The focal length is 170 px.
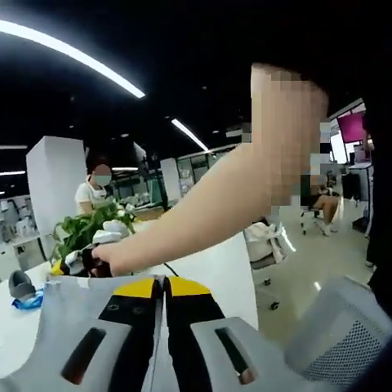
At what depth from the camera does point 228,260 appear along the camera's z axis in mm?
603

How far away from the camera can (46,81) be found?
129.9 centimetres

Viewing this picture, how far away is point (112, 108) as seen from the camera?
2.776 meters

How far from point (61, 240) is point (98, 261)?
42.9cm

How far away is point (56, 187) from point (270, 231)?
3364mm

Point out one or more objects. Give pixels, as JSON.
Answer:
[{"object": "towel", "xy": [68, 306]}]

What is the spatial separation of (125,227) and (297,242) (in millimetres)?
2533

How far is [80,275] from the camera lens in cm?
24.8

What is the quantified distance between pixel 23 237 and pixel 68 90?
2.666 m

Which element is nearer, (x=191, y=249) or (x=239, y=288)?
(x=191, y=249)

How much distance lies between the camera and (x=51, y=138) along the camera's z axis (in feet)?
7.874

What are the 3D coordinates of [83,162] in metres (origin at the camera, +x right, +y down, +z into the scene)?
(-2.437, -0.771, 3.171)

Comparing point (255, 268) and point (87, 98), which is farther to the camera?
point (87, 98)

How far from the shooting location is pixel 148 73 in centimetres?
223.7

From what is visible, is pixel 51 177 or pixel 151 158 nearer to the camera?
pixel 151 158

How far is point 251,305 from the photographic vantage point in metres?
0.341

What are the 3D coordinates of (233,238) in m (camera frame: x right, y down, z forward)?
(0.185, 0.205, 0.812)

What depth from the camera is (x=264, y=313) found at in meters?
1.092
